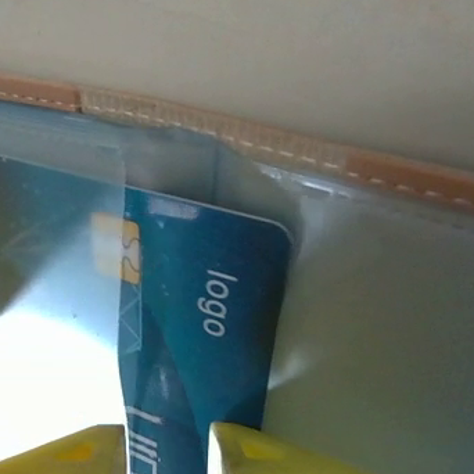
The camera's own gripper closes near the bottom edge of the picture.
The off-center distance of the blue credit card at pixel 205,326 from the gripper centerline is 0.6 centimetres right.
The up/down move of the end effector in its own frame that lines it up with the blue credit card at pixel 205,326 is 2.3 centimetres up.
